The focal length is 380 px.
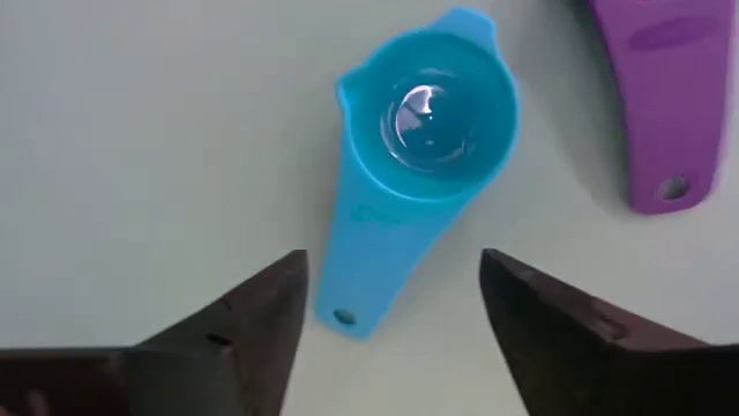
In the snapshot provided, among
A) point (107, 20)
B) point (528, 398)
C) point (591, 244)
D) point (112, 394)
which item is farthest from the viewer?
point (107, 20)

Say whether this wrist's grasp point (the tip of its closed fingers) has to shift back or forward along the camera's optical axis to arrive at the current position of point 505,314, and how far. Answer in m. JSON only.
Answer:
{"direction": "back", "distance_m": 0.018}

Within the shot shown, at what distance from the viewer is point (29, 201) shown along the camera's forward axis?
0.217m

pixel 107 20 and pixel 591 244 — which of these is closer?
pixel 591 244

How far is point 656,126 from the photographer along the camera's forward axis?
5.42 inches

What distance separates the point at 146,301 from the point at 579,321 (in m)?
0.207

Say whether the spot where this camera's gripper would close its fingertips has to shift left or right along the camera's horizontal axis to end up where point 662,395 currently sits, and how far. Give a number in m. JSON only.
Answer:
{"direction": "right", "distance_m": 0.029}

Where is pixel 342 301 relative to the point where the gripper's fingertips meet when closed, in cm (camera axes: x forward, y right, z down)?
(6.3, -2.3, 2.3)

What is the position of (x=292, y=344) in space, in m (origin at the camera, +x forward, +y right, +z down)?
(0.091, -0.018, 0.033)

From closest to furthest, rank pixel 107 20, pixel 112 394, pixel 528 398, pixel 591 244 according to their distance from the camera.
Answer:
pixel 112 394 → pixel 528 398 → pixel 591 244 → pixel 107 20

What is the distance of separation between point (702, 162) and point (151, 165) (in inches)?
9.73

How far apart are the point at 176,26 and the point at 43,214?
0.441 ft

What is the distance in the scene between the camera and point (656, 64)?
0.436 ft

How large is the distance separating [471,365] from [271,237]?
0.375 feet

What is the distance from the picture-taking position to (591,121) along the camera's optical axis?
15.6 centimetres

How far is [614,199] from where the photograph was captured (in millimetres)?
157

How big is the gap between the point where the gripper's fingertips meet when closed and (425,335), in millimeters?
82

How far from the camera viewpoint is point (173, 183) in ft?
0.646

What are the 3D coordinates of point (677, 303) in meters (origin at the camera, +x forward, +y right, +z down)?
(0.157, 0.130, 0.039)

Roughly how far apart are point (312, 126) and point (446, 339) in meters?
0.119

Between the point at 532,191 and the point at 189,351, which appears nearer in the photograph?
the point at 189,351

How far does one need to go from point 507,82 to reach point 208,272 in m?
0.166

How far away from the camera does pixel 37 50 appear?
0.208m

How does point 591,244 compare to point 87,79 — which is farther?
point 87,79

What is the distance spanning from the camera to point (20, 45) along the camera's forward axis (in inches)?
8.27

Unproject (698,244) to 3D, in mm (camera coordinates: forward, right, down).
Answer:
(153, 135, 14)

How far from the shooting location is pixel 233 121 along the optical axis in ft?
0.615
